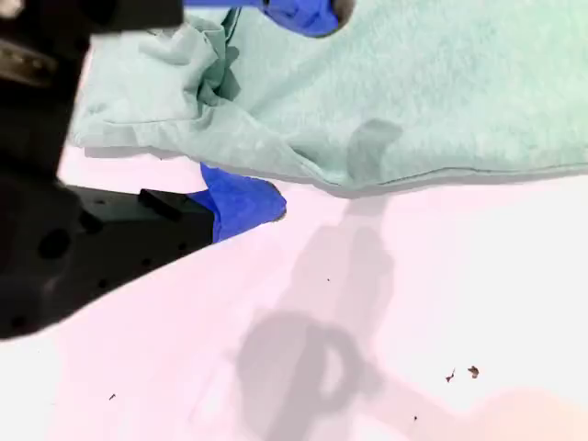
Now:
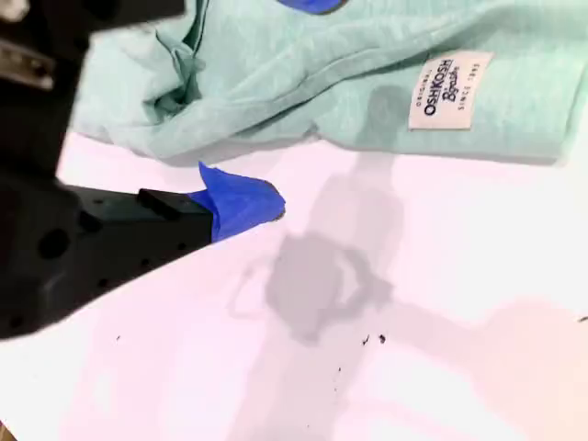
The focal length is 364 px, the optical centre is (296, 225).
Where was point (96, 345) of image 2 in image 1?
[66, 421]
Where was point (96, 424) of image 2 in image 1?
out of view
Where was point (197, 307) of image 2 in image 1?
[217, 360]
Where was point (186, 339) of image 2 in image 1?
[197, 403]
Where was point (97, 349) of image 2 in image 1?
[68, 426]
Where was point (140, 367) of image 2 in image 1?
out of view
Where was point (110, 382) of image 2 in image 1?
out of view
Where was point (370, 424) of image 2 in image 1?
out of view
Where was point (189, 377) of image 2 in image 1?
out of view
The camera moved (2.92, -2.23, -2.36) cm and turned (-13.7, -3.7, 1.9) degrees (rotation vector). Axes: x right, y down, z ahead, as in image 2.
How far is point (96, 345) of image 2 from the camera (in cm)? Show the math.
Match in image 1: (66, 421)
Lens distortion: small
Without the rotation = (66, 421) rotated by (13.7, 3.7, -1.9) degrees = (121, 321)
Shift in x = 121 - 96 = 25 px
Pixels from centre = 121 - 296 = -175 px
Depth = (focal length * move right - pixels from centre * move ahead) / shift = (364 * 2.92 - (-175) * (-2.36)) / 25 = (1062.88 - 413) / 25 = 649.88 / 25 = 26.0 cm
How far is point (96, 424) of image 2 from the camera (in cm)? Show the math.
Match in image 1: out of view, so can't triangulate
Depth ~ 24.5 cm
